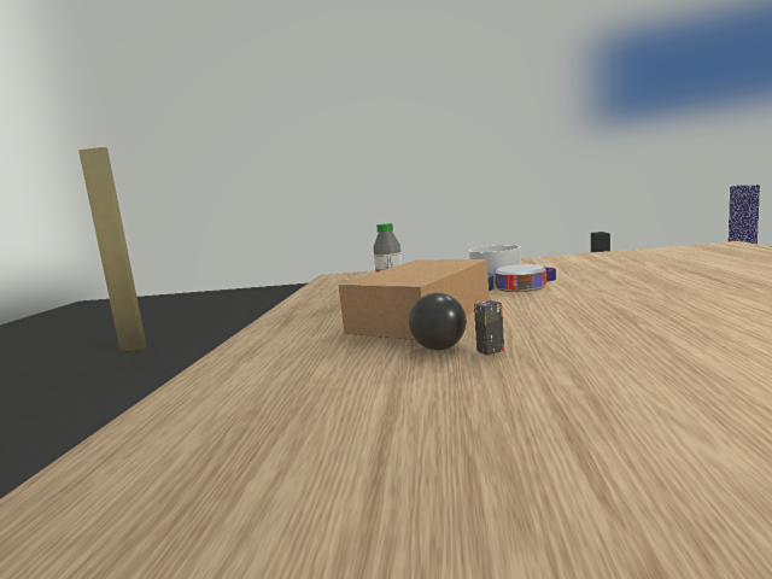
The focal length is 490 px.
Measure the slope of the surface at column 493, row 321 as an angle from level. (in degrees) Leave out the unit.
90
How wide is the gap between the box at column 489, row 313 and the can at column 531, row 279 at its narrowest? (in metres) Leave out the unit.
0.29
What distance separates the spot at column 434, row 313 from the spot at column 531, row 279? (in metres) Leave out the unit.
0.34
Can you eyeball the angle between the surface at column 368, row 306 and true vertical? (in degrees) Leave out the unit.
0
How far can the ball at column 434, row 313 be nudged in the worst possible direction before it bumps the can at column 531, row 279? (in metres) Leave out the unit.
0.27
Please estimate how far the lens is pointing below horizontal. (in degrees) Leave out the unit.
11
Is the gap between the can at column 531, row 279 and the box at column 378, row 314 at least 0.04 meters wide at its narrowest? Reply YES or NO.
YES
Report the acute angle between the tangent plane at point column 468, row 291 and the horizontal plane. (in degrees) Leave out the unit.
90
